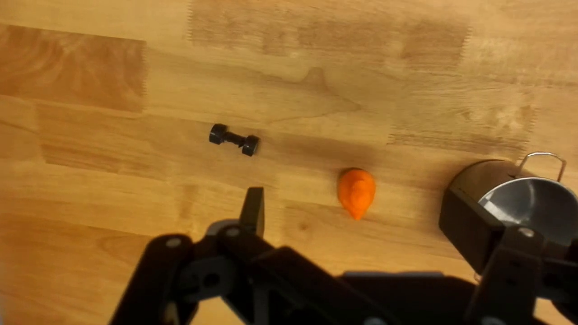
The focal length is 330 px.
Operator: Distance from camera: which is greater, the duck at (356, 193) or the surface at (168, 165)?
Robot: The surface at (168, 165)
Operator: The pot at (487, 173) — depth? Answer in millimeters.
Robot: ~317 mm
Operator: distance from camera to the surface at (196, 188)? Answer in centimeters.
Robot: ~39.1 cm
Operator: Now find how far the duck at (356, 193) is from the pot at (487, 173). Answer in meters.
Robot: ~0.125 m
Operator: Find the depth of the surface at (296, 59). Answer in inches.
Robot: ~13.3 in
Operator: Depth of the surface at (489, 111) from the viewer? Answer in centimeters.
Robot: ~32.8 cm
